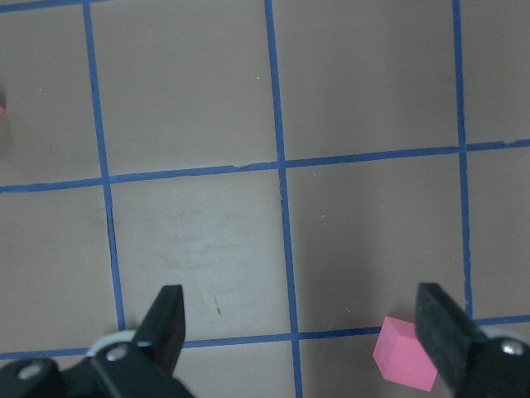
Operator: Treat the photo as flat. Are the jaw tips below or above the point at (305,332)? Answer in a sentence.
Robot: In the photo, the jaw tips are above the point at (305,332).
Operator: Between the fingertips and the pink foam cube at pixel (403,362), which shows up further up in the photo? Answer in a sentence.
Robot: In the photo, the fingertips appear further up.
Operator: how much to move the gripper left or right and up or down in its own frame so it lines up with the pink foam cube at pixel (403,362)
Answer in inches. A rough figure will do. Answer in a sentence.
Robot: It's 6 in to the right and 9 in down in the gripper's frame.
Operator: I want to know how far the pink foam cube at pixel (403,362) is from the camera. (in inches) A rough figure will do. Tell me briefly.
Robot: It's about 19 in away.
